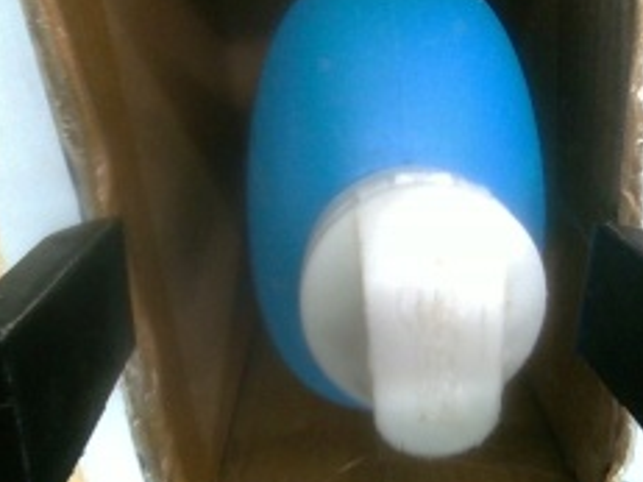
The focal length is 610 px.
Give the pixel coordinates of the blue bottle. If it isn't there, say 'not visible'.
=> (393, 110)
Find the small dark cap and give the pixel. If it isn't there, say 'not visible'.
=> not visible
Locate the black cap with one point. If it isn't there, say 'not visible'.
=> not visible
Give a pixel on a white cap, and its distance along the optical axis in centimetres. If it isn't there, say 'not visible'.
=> (430, 305), 7.0 centimeters
